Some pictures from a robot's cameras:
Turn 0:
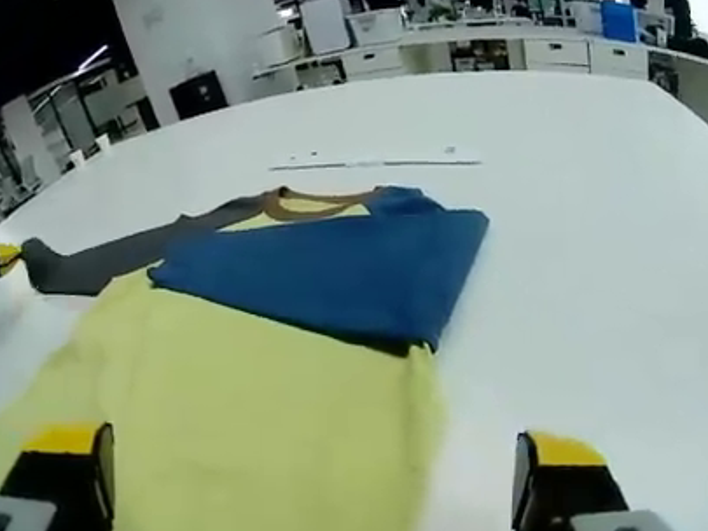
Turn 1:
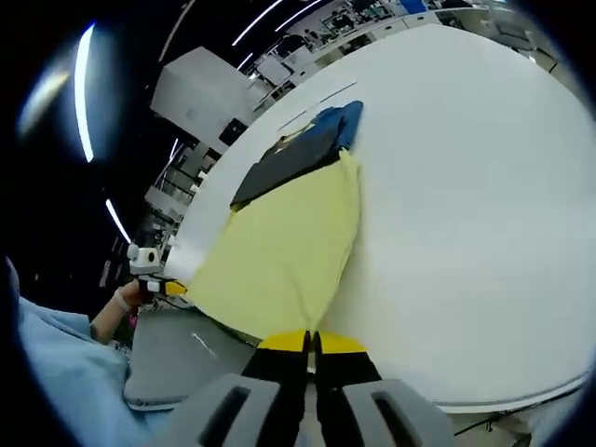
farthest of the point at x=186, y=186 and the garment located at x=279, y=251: point at x=186, y=186
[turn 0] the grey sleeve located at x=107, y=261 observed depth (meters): 0.389
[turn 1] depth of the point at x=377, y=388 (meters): 0.051
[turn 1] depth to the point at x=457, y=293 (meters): 0.094
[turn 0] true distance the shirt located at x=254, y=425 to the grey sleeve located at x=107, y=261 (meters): 0.342
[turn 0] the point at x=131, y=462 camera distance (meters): 0.165
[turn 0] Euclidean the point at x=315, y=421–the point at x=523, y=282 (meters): 0.159
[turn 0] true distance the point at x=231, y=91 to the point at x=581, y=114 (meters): 2.616
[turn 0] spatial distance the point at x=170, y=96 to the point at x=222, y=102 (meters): 0.631
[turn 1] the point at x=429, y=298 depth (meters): 0.106
